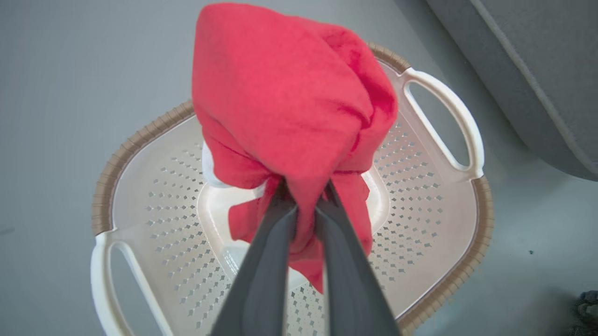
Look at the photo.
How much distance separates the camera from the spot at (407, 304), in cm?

It's about 19.6cm away.

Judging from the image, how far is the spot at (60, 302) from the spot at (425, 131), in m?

Approximately 0.515m.

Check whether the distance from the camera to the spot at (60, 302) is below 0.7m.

Yes

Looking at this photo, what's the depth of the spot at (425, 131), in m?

I'd say 0.231m.

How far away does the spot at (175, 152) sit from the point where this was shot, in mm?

That's 199mm.

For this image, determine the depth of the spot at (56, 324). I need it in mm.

About 287mm.

